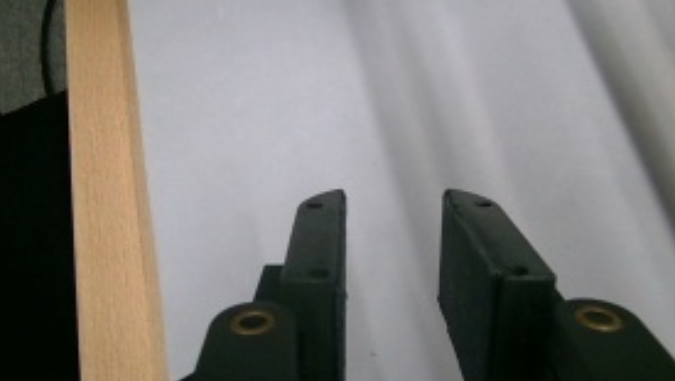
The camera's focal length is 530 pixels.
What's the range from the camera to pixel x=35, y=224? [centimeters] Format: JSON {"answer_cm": 24.0}
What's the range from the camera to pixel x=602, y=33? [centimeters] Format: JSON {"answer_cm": 17.1}
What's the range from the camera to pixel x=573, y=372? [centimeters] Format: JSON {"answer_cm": 6.3}
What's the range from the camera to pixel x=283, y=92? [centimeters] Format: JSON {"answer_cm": 16.7}
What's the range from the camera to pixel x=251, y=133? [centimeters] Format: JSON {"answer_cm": 16.2}
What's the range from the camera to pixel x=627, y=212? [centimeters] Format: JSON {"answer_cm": 15.0}
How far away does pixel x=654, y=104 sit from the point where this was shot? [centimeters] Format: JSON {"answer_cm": 16.2}
